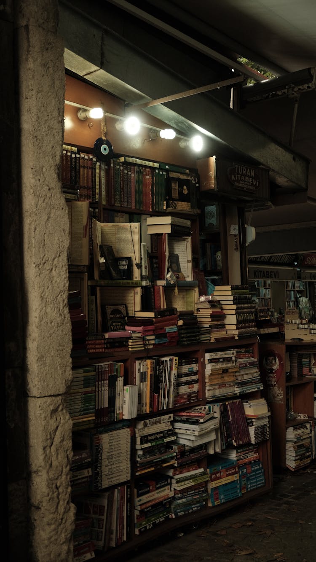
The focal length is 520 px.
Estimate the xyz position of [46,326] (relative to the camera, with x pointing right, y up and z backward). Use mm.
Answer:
(-533, -218, -2480)

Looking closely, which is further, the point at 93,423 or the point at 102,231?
the point at 102,231

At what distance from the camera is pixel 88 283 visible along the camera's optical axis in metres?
3.91

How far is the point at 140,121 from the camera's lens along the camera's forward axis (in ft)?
15.7

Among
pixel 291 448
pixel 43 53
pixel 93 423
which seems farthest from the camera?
pixel 291 448

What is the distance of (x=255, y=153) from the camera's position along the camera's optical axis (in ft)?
18.3

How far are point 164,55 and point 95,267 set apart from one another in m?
2.45

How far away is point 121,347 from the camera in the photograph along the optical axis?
143 inches

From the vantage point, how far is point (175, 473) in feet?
12.7

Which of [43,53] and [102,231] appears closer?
[43,53]

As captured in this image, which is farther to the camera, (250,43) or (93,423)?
(250,43)

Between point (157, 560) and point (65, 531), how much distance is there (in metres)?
1.23

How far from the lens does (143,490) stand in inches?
144

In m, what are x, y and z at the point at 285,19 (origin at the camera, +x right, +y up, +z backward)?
(1.16, 2.38, -4.70)

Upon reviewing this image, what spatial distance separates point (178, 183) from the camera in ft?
15.8

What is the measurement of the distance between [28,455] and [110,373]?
3.42 ft

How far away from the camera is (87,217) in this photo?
374cm

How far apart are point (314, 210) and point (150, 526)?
8.43 m

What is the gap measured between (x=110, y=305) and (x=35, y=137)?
188 cm

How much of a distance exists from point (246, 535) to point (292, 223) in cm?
976

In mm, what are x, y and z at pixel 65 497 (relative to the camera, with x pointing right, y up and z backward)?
(-451, -1054, -2520)

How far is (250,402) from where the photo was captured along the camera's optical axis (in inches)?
183

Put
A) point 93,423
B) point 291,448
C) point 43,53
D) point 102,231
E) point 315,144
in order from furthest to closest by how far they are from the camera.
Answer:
point 315,144 > point 291,448 > point 102,231 > point 93,423 > point 43,53
